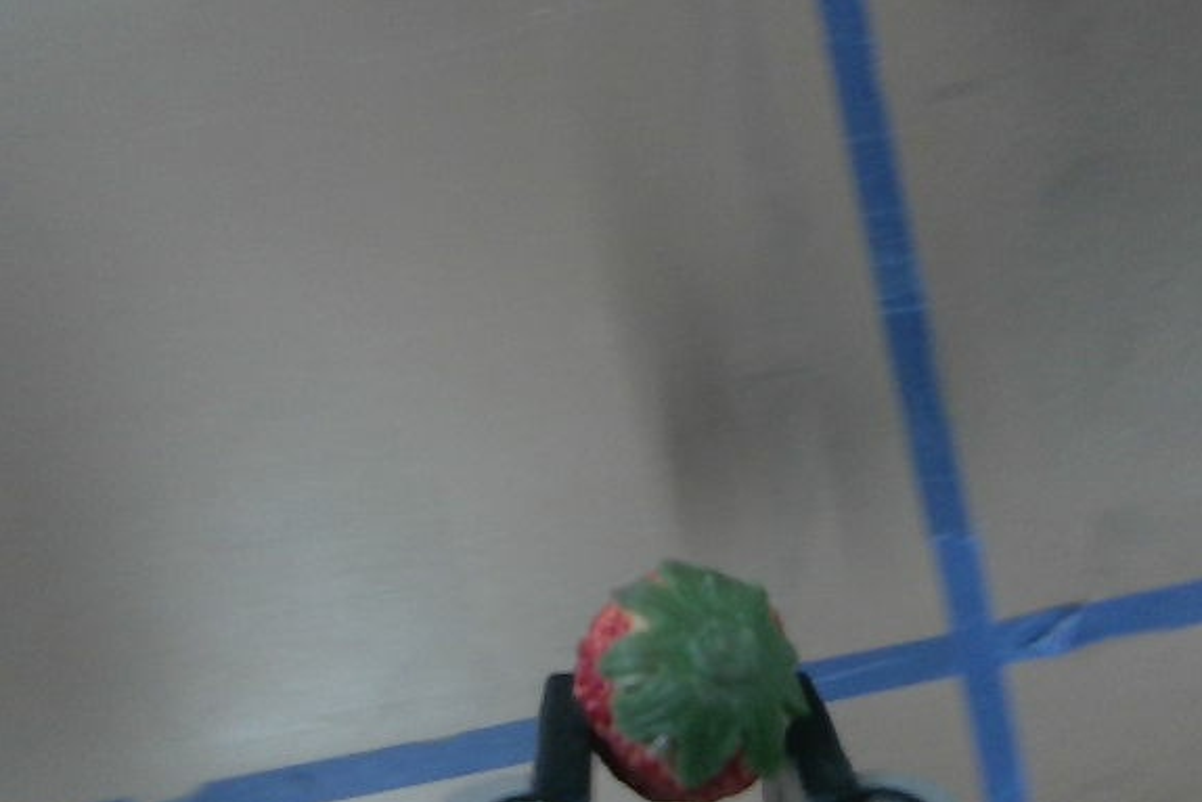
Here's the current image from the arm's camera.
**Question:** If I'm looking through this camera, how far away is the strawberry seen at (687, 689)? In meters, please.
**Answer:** Roughly 0.129 m from the viewpoint.

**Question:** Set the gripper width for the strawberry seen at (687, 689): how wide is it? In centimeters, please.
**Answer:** About 2.9 cm, judging by the image.

